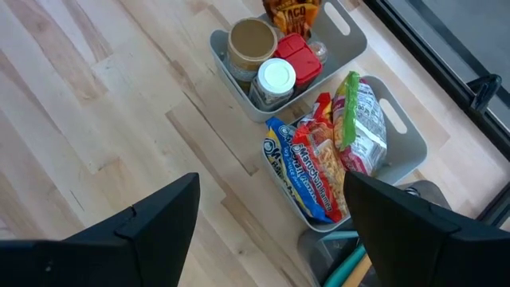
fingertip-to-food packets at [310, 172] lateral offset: Right: 5.3 cm
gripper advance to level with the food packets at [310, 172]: 16.6 cm
